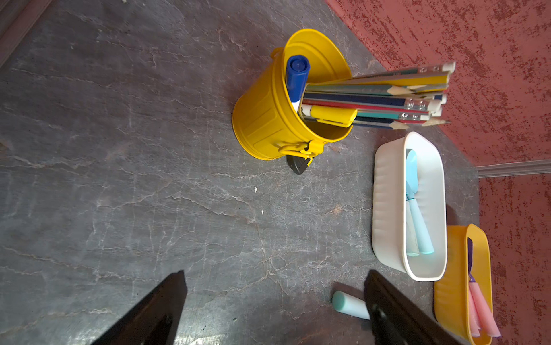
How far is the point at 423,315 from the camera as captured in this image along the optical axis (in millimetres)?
66

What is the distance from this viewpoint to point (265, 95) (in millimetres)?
174

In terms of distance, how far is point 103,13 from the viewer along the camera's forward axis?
190 millimetres

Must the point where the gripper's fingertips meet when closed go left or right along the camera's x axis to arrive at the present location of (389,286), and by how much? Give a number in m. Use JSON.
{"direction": "right", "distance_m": 0.048}

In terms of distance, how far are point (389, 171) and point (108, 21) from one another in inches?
17.08

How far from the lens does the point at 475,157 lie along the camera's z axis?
28.44 inches

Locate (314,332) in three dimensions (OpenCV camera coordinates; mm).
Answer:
(59, 217, 278)

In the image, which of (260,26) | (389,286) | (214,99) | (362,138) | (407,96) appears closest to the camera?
(389,286)

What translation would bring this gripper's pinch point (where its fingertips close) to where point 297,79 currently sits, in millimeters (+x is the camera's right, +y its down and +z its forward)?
(17, -110, 40)

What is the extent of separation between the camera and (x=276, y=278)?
25.6 centimetres

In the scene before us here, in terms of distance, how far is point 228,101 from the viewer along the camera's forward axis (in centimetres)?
24.7

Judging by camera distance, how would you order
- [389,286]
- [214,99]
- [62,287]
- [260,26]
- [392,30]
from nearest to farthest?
[389,286] < [62,287] < [214,99] < [260,26] < [392,30]

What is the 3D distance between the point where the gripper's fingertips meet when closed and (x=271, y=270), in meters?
0.174

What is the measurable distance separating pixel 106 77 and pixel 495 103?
811 millimetres

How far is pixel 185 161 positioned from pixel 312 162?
0.614ft

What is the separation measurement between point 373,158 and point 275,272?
0.955ft

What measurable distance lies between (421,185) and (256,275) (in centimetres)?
41.8

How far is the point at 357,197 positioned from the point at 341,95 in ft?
0.794

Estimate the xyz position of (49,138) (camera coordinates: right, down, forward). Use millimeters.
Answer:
(-187, -26, 162)

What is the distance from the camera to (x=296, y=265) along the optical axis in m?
0.274

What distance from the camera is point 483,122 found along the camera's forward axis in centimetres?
57.0

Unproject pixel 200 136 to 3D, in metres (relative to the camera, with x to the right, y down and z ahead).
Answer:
(-0.084, -0.037, 0.224)

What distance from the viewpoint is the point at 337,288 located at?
309 mm

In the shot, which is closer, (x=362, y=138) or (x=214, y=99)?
(x=214, y=99)

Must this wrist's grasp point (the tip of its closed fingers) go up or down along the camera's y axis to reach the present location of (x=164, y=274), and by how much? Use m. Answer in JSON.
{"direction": "down", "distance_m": 0.046}

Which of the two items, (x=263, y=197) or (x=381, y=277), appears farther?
(x=263, y=197)
